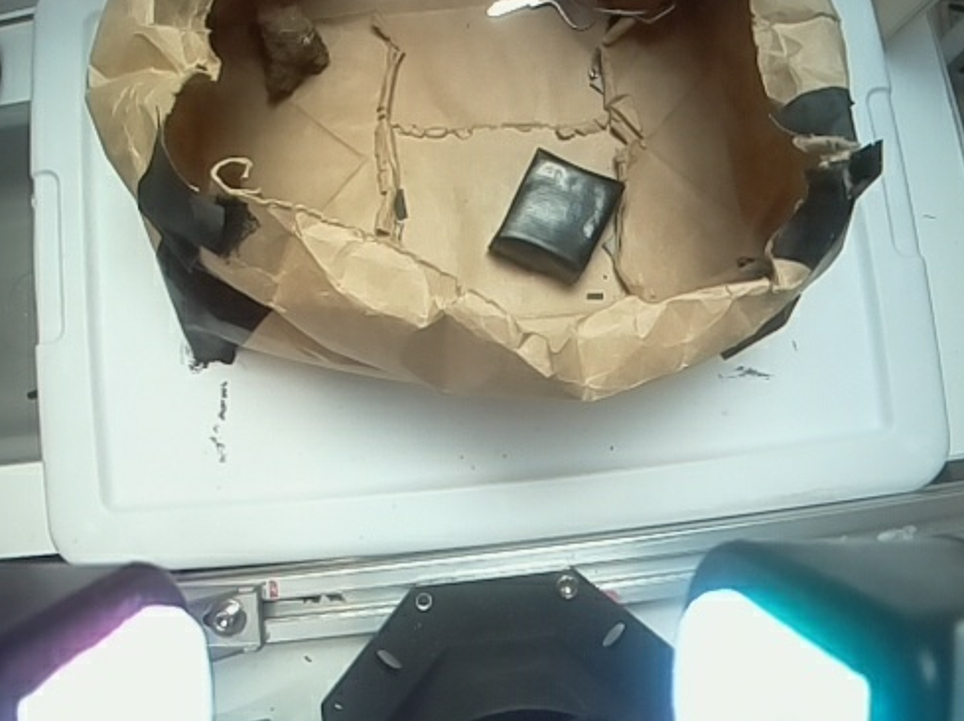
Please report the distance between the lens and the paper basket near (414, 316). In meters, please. Around 0.183 meters.
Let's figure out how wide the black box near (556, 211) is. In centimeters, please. That'd be about 4.1 centimeters.
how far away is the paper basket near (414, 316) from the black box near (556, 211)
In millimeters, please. Around 124 millimeters, point to point.
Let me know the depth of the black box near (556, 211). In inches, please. I'd say 10.9 inches.
